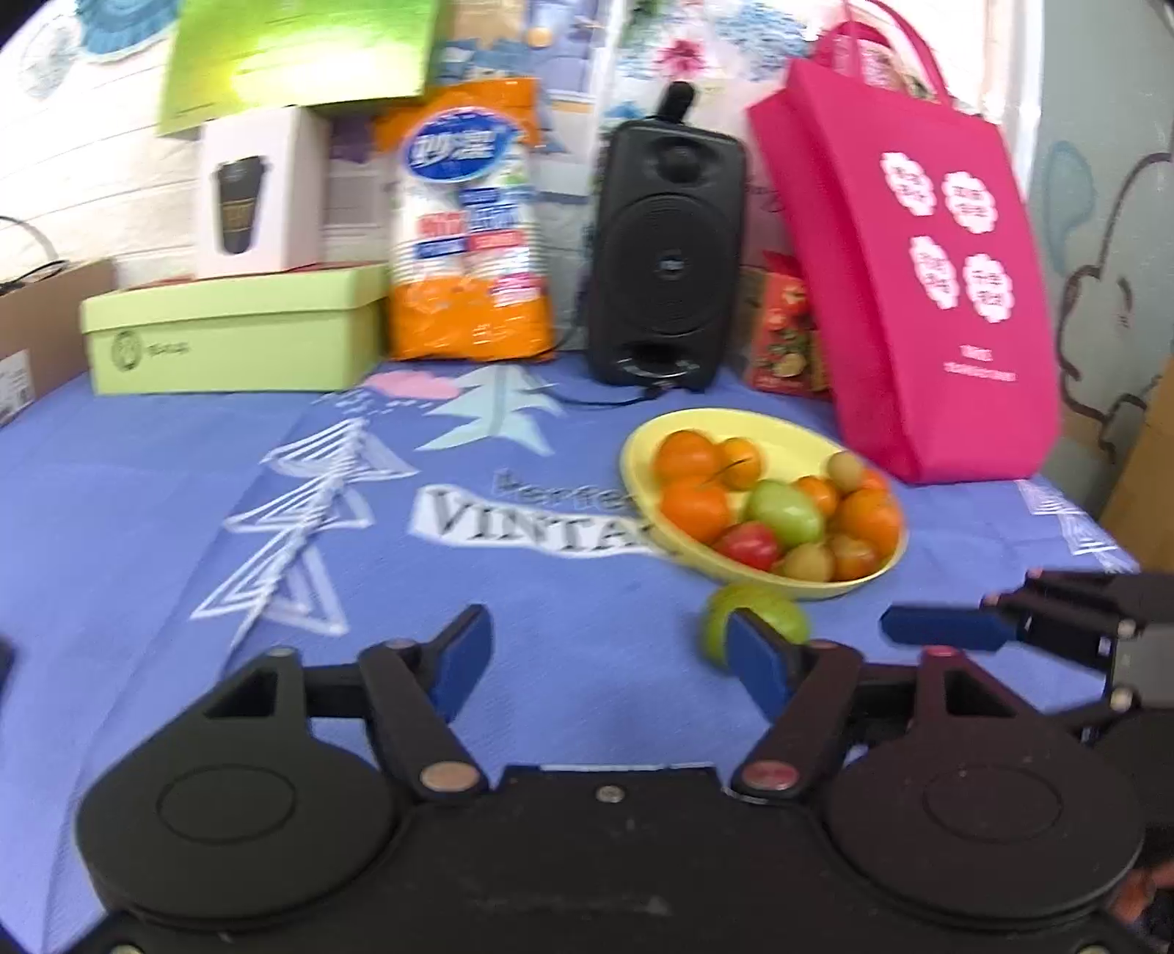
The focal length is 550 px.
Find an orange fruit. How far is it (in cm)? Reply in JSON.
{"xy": [687, 452], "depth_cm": 31.1}
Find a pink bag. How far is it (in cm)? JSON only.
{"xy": [907, 220], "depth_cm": 39.9}
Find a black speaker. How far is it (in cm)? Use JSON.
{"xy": [662, 282], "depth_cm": 42.2}
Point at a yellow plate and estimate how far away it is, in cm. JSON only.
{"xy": [797, 452], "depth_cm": 38.9}
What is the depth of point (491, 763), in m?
0.16
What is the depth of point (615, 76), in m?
0.43
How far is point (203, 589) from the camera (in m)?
0.19
